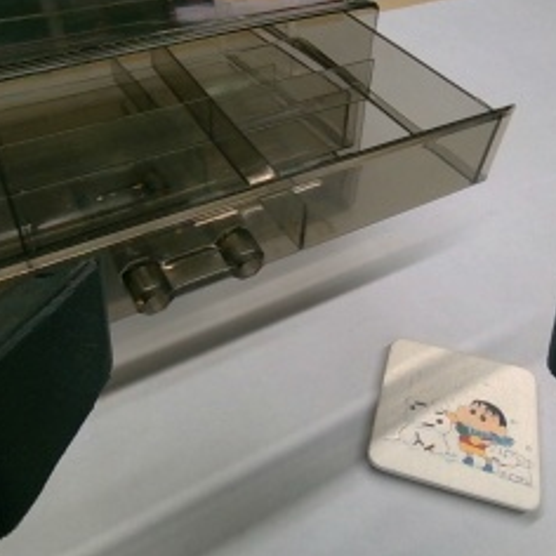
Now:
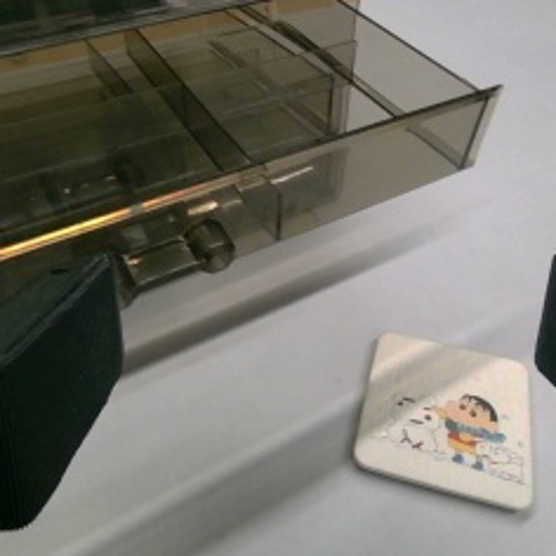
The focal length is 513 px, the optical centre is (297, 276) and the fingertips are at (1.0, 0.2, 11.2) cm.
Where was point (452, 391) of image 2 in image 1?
[462, 396]
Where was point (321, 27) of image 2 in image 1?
[339, 44]
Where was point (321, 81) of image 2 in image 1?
[338, 96]
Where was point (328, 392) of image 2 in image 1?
[343, 395]
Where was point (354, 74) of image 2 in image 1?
[371, 90]
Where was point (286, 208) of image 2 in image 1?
[309, 218]
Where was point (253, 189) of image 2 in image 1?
[275, 199]
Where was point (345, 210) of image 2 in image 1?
[363, 221]
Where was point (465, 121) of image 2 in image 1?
[479, 138]
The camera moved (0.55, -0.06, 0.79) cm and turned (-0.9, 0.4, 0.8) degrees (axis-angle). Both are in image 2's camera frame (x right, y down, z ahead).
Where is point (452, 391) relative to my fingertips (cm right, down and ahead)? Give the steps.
In image 1: (462, 396)
Lens distortion: small
Without the rotation = (462, 396) rotated by (0.9, -0.4, -0.8) degrees = (459, 385)
Shift in x = 459 - 452 = 7 px, too small to triangulate
Depth ≈ 19.0 cm
Right of the camera = (x - centre x) · depth / focal length = (452 - 297) · 19.0 / 513 = 5.7 cm
Down from the camera = (y - centre y) · depth / focal length = (391 - 276) · 19.0 / 513 = 4.3 cm
From the fingertips = (right, down, depth) - fingertips = (5.7, 4.3, 19.0) - (1.0, 0.2, 11.2) = (4.7, 4.1, 7.8) cm
Between the fingers? no
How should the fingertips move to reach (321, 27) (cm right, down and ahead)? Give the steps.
In image 1: (339, 44)
Lens distortion: small, but the parallax is too slight for a reliable depth
Depth ≈ 21.1 cm
Right of the camera = (x - centre x) · depth / focal length = (321 - 297) · 21.1 / 513 = 1.0 cm
Down from the camera = (y - centre y) · depth / focal length = (27 - 276) · 21.1 / 513 = -10.2 cm
From the fingertips = (right, down, depth) - fingertips = (1.0, -10.2, 21.1) - (1.0, 0.2, 11.2) = (0.0, -10.4, 9.9) cm
Between the fingers? no
